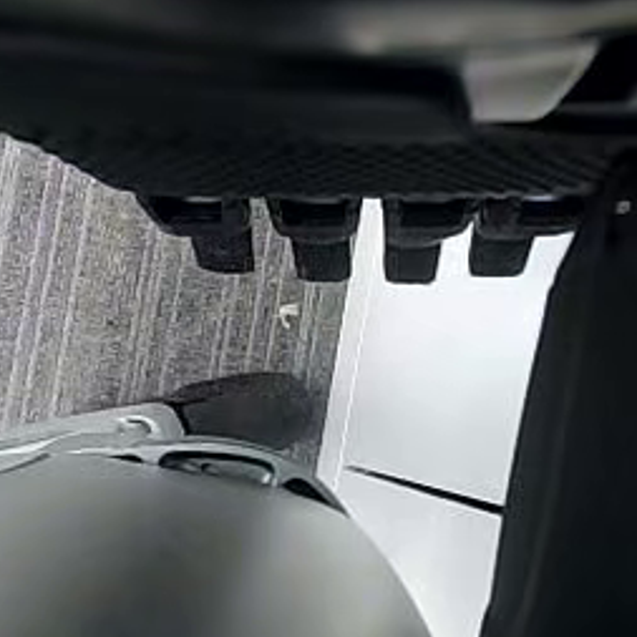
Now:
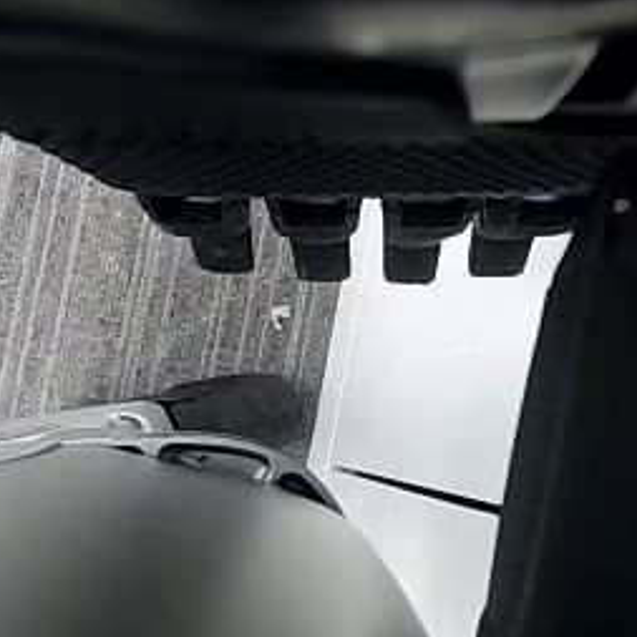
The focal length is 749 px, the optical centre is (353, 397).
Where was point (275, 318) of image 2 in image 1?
[283, 317]
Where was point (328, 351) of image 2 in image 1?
[337, 350]
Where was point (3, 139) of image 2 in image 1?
[6, 141]
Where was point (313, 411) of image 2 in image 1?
[323, 411]
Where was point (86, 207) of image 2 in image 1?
[93, 209]
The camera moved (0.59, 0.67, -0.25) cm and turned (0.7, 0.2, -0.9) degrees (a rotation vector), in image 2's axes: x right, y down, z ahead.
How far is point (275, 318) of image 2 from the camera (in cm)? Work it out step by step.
In image 1: (283, 317)
Lens distortion: small
Without the rotation = (283, 317) rotated by (-0.7, -0.2, 0.9) degrees = (282, 325)
Parallax in x = 282 - 275 = 7 px, too small to triangulate
Depth by eye ~ 63.2 cm
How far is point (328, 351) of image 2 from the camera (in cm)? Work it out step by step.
In image 1: (337, 350)
Lens distortion: small
Without the rotation = (337, 350) rotated by (-0.7, -0.2, 0.9) degrees = (335, 359)
Parallax in y = 359 - 351 = 8 px, too small to triangulate
Depth by eye ~ 60.6 cm
